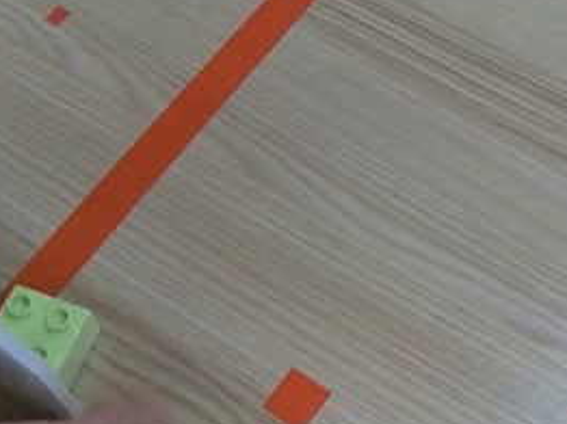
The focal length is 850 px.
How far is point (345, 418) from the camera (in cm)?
33.2
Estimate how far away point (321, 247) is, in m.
0.362
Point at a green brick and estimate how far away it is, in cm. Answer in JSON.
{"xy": [55, 327], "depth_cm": 31.4}
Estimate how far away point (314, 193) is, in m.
0.372
